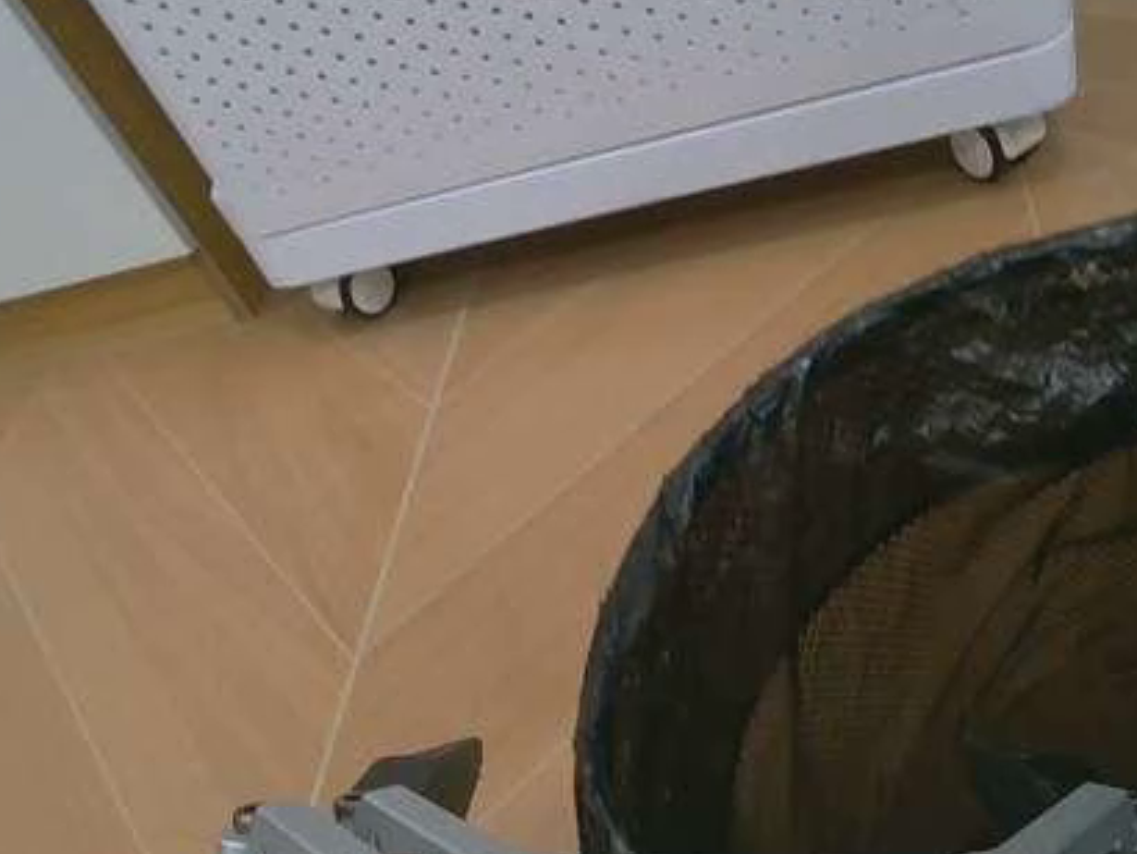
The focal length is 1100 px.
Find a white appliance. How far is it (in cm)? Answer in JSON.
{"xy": [417, 40], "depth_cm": 62.9}
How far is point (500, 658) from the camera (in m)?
0.570
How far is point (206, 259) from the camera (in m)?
0.821
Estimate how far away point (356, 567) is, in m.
0.645
